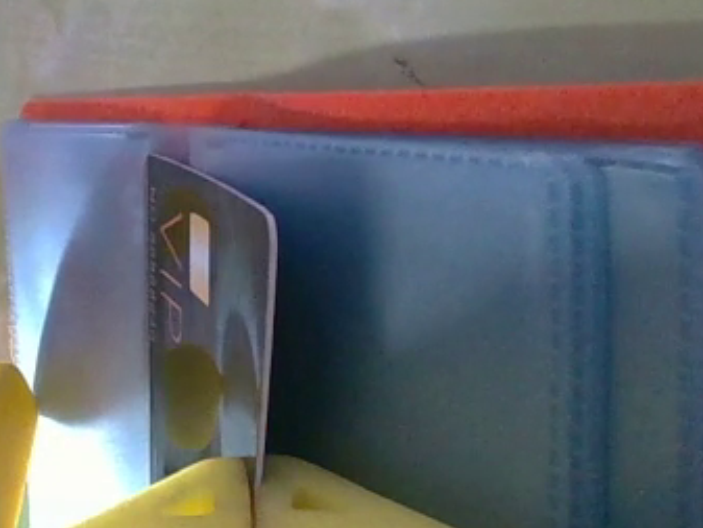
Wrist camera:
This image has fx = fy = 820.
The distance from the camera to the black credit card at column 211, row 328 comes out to 0.110 metres.
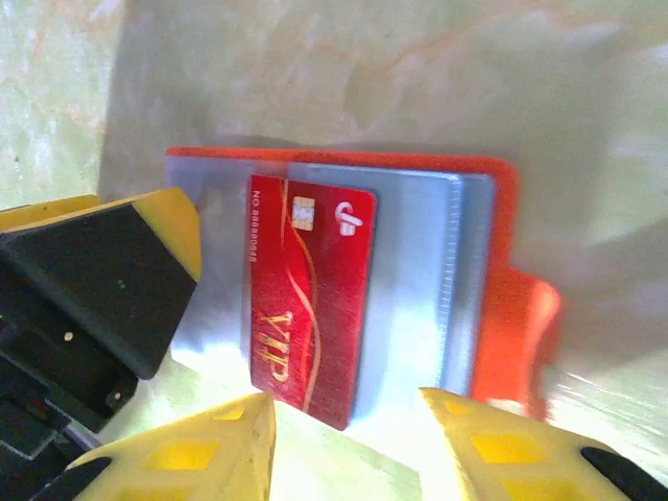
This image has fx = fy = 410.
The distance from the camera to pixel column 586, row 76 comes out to 0.101 metres.
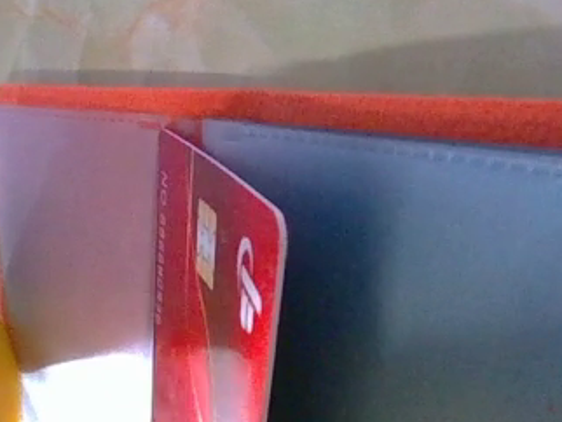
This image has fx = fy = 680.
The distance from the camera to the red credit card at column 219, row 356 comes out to 0.097 metres.
